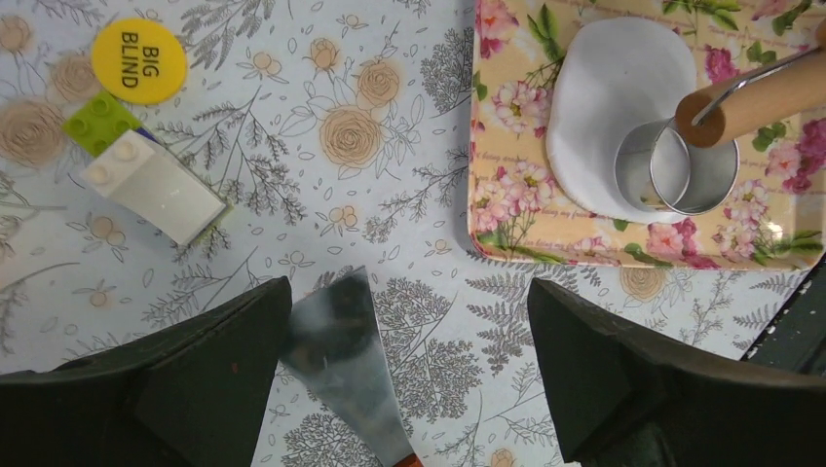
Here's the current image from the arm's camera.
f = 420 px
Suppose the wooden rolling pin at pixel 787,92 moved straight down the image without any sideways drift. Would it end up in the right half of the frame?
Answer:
yes
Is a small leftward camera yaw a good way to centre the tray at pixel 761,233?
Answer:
no
